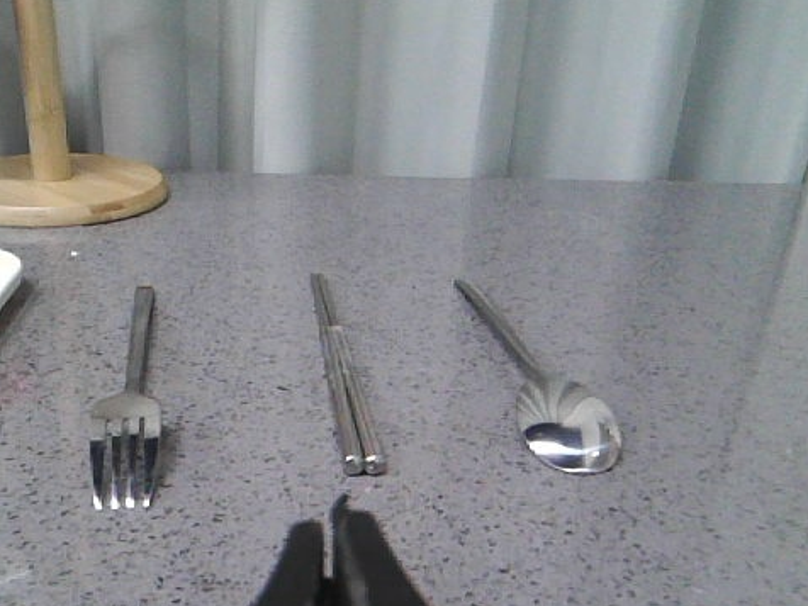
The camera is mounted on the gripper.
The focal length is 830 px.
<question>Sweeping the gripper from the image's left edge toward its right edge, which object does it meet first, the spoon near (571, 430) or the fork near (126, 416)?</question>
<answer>The fork</answer>
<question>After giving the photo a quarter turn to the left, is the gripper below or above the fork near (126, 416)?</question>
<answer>Above</answer>
